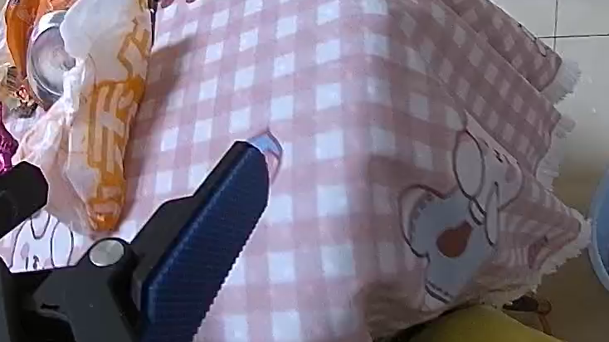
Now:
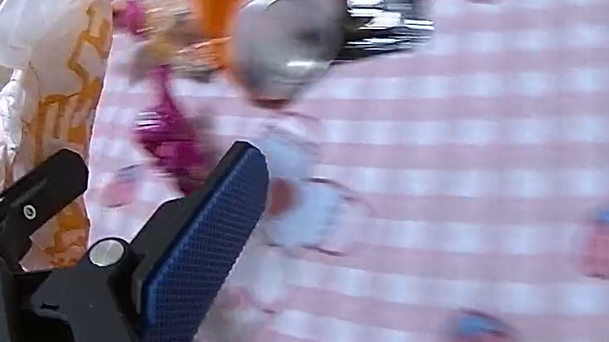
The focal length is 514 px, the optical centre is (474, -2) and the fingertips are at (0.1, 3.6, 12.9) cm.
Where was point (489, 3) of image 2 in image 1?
[196, 1]
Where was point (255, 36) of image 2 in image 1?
[38, 62]
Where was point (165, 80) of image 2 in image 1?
out of view
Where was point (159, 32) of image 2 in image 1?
out of view
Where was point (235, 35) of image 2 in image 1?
[30, 69]
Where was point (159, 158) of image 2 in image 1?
out of view
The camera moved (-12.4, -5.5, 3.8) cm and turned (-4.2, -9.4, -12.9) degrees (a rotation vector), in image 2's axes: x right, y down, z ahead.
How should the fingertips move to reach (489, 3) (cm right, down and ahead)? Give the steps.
Same point in image 1: (196, 1)
Lens distortion: too large to triangulate
Estimated depth ≈ 26.6 cm
Right of the camera = (x - centre x) × depth / focal length = (489 - 474) × 26.6 / 514 = 0.8 cm
Down from the camera = (y - centre y) × depth / focal length = (3 - (-2)) × 26.6 / 514 = 0.3 cm
From the fingertips = (right, down, depth) - fingertips = (0.8, 0.3, 26.6) - (0.1, 3.6, 12.9) = (0.7, -3.3, 13.7) cm
Between the fingers? no
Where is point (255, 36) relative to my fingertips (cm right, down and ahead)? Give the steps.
Same point in image 1: (38, 62)
Lens distortion: too large to triangulate
Estimated depth ≈ 23.8 cm
Right of the camera ≈ -10.8 cm
Down from the camera ≈ 1.9 cm
From the fingertips = (right, down, depth) - fingertips = (-10.8, 1.9, 23.8) - (0.1, 3.6, 12.9) = (-10.9, -1.7, 10.9) cm
Between the fingers? no
